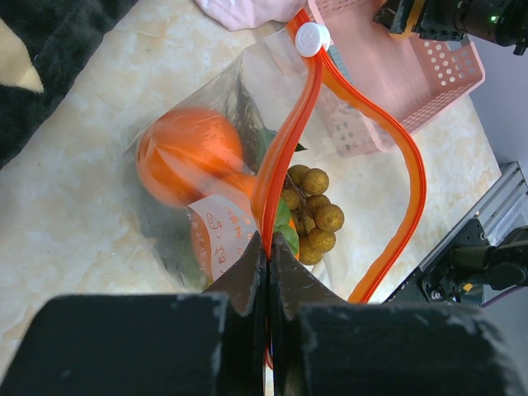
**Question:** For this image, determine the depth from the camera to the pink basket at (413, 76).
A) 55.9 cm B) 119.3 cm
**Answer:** A) 55.9 cm

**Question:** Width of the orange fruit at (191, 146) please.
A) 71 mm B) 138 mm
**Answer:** A) 71 mm

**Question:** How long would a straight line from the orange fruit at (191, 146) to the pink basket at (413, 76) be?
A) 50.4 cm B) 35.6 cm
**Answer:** A) 50.4 cm

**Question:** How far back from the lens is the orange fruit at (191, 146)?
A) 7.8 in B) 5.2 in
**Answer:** A) 7.8 in

